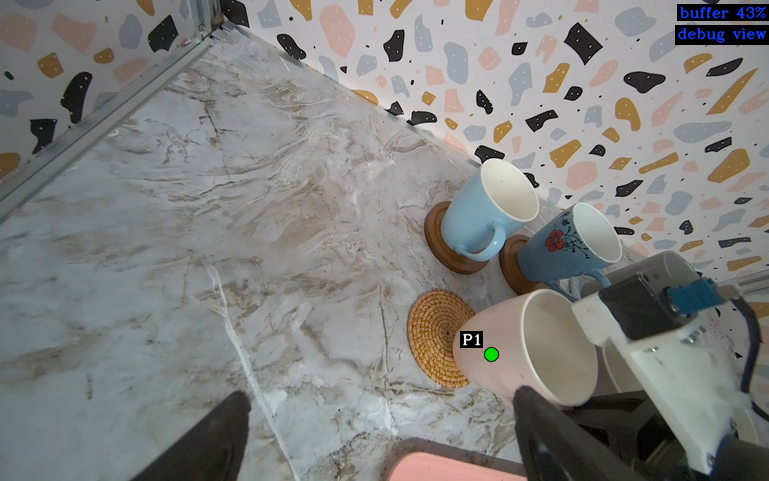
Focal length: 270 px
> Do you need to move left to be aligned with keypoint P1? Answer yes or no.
No.
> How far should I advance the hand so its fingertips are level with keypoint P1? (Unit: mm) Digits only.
98
